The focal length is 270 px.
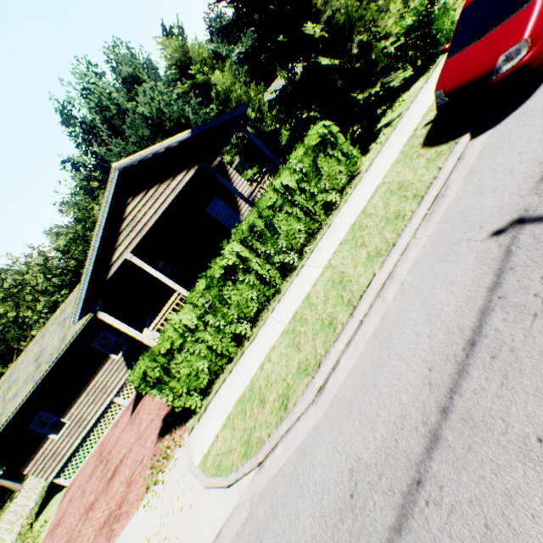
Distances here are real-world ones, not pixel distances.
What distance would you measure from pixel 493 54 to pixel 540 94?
1.09m

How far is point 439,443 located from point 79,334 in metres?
17.2

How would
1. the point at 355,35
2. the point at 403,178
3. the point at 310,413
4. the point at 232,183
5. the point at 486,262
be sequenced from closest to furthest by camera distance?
the point at 486,262 < the point at 310,413 < the point at 403,178 < the point at 355,35 < the point at 232,183

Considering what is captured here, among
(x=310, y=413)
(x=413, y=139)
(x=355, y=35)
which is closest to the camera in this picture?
(x=310, y=413)

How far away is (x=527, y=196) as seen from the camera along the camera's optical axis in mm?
3752

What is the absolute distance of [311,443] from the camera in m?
4.05

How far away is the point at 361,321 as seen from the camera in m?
4.82

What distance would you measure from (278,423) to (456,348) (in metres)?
3.08

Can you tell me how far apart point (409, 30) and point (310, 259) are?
9502mm

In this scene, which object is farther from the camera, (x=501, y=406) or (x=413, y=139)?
(x=413, y=139)

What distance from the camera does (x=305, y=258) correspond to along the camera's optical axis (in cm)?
815

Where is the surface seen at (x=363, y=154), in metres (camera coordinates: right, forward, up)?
(3.41, 10.05, 4.32)

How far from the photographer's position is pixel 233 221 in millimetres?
17469

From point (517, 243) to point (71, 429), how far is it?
66.5ft

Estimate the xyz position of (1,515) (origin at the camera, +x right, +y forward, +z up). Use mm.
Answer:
(-34618, 34781, -31249)

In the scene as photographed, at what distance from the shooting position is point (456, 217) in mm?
4559

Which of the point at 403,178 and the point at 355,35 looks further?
the point at 355,35

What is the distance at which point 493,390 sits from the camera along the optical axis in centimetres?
273

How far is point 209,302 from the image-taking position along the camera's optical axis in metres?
7.52

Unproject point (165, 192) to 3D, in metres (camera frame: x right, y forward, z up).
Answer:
(-4.40, 11.30, 3.30)

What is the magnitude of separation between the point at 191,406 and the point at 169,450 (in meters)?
1.30

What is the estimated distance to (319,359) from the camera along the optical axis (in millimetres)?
4906

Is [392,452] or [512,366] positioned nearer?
[512,366]
